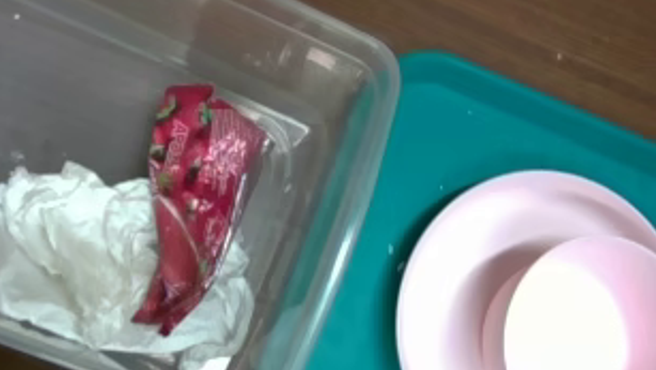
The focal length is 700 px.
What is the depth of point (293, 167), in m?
0.402
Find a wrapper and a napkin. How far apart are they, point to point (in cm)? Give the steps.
Wrapper: at (189, 199), depth ≈ 35.1 cm
Napkin: at (73, 251), depth ≈ 34.0 cm
Difference in the image plane ≈ 6.2 cm
Depth difference = 35.1 - 34.0 = 1.1 cm
Distance = √(difference in the image plane² + depth difference²) = √(6.2² + 1.1²) = 6.3 cm
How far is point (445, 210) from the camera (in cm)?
40.0
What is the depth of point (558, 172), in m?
0.434
